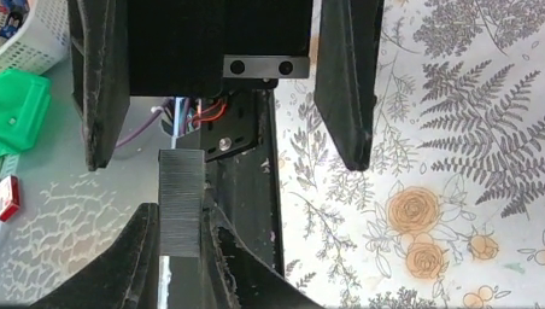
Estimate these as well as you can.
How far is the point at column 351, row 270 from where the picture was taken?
16.9 in
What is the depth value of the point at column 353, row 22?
6.3 in
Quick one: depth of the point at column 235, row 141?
21.6 in
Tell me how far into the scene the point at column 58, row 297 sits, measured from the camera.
3.0 in
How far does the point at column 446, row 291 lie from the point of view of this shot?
15.2 in
